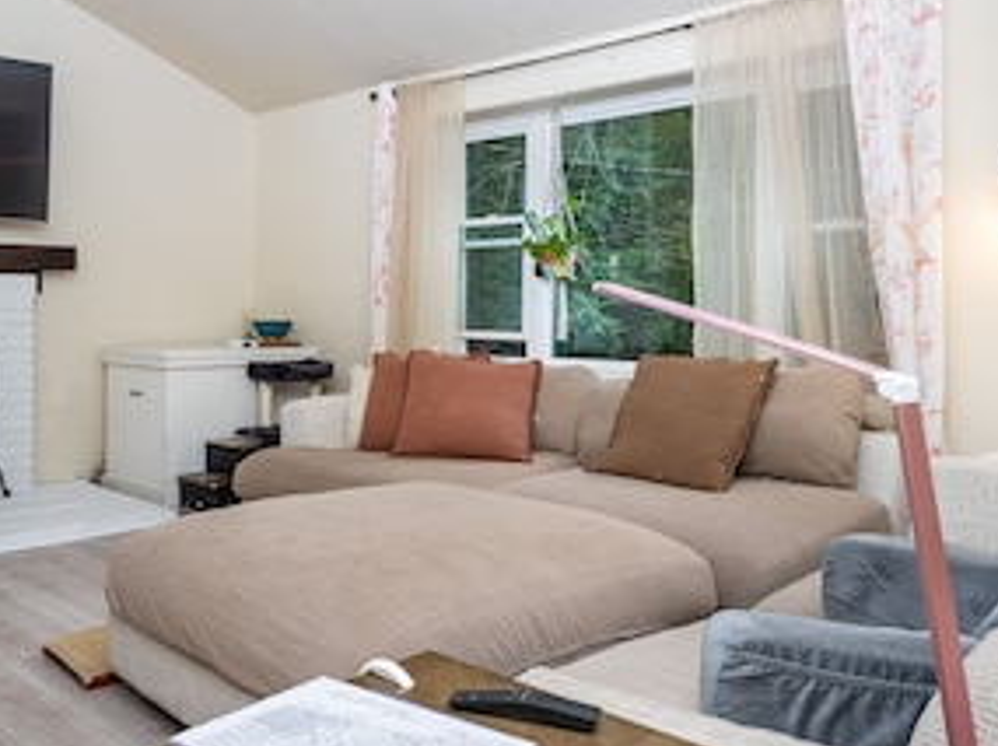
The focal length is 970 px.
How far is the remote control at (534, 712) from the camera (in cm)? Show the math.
Opposite edges: (452, 694), (601, 719)
Real span across the view ≈ 16.7 cm
Span in pixels = √((601 - 452)² + (719 - 694)²) = 151 px
Depth = focal length × real span / span in pixels = 970 × 16.7 / 151 = 107.3 cm
